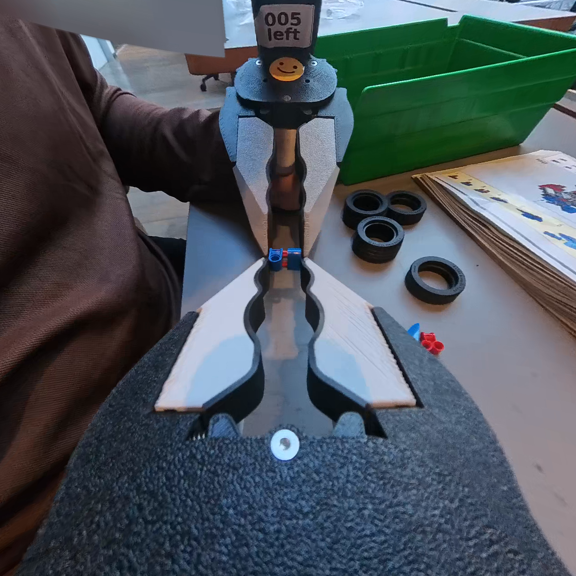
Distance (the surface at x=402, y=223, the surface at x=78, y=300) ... 29cm
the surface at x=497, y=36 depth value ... 34cm
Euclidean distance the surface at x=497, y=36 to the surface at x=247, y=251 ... 46cm
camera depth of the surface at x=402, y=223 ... 26cm
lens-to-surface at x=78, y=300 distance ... 17cm
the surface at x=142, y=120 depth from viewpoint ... 28cm
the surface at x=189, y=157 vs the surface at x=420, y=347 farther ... the surface at x=189, y=157
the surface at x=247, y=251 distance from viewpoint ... 25cm
